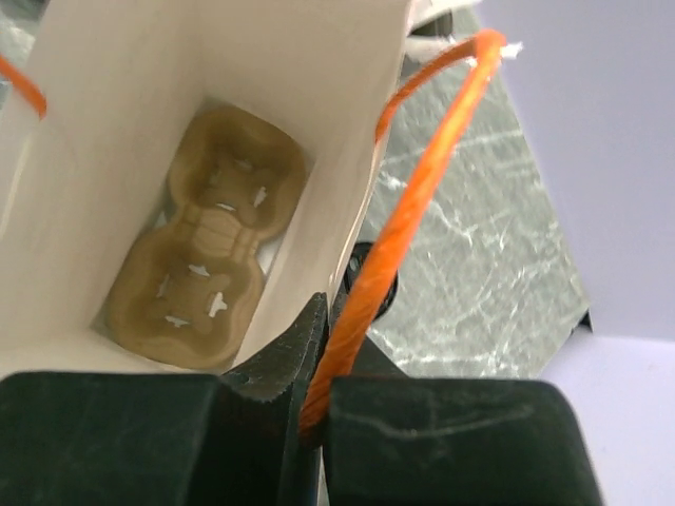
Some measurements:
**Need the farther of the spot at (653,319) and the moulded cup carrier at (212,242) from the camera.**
spot at (653,319)

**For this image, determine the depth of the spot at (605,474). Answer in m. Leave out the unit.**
0.496

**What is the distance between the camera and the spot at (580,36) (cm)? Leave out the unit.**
52.4

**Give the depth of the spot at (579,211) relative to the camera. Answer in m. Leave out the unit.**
0.647

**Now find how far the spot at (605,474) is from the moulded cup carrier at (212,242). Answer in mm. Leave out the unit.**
531

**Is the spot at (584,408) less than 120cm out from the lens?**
yep

